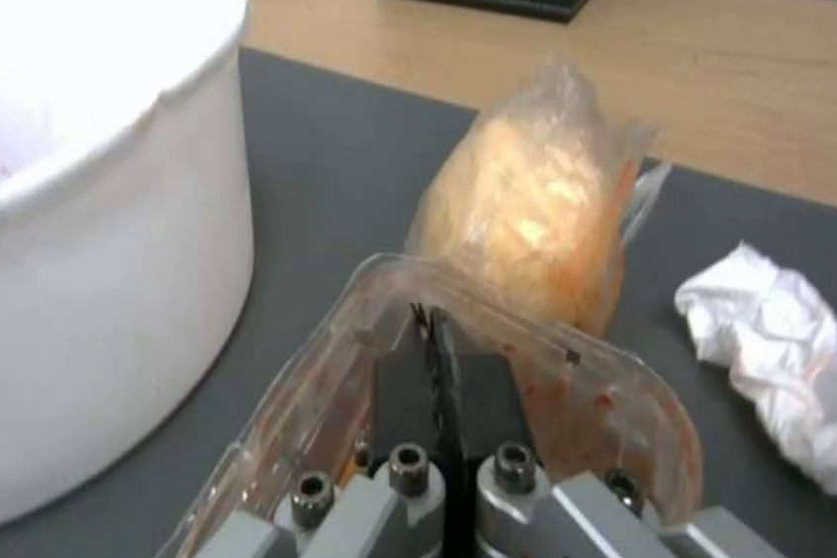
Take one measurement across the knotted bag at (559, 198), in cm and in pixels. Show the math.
Actual span ≈ 6.6 cm
Edge pixels: (459, 141), (622, 234)
Span in the image = √((622 − 459)² + (234 − 141)²) = 188 px
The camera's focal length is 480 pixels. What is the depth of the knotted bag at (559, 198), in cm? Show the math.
Depth = focal length × actual span ÷ span in the image = 480 × 6.6 ÷ 188 = 16.9 cm
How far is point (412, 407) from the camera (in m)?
0.109
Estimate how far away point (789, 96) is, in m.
0.304
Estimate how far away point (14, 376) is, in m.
0.129
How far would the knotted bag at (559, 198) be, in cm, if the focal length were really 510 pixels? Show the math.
Depth = focal length × actual span ÷ span in the image = 510 × 6.6 ÷ 188 = 17.9 cm
